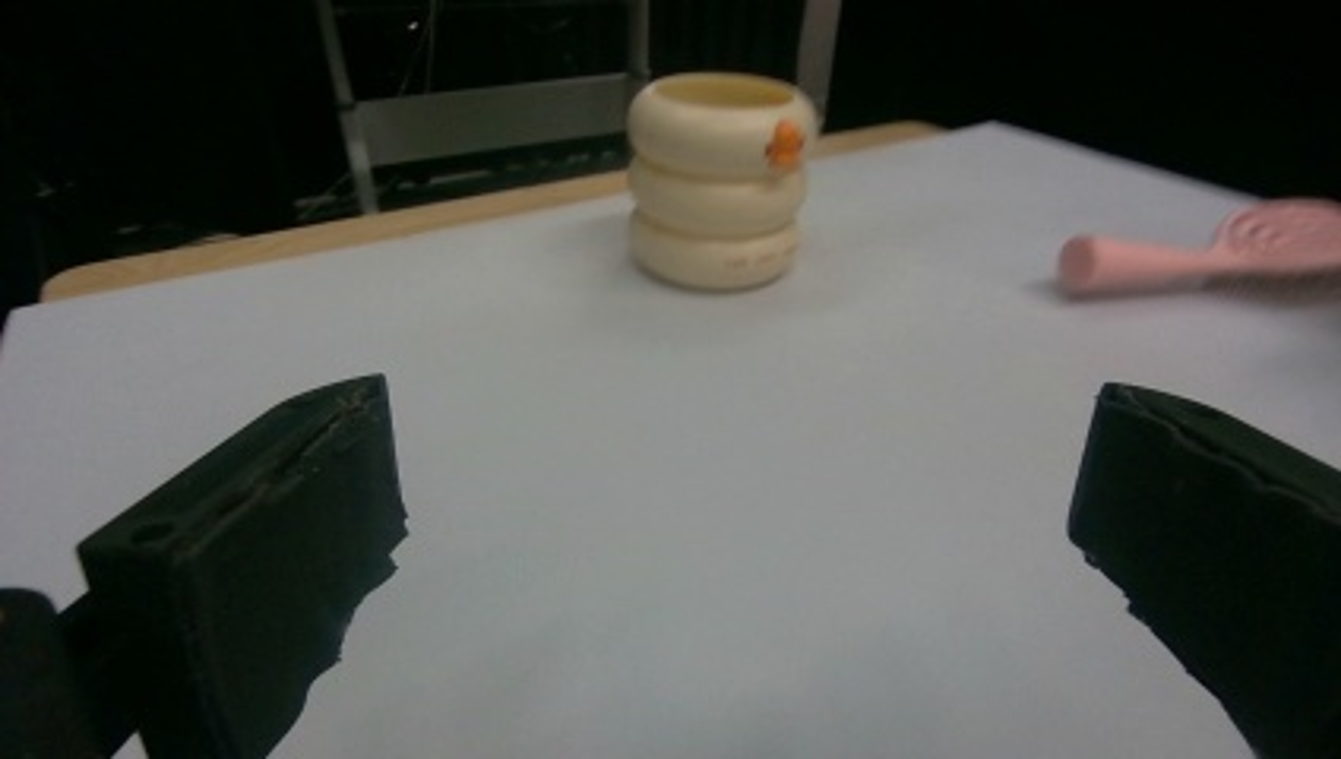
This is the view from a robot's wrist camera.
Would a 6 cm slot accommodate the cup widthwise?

no

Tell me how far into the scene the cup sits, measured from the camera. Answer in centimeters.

about 35.2 cm

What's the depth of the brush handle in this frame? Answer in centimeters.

about 38.6 cm

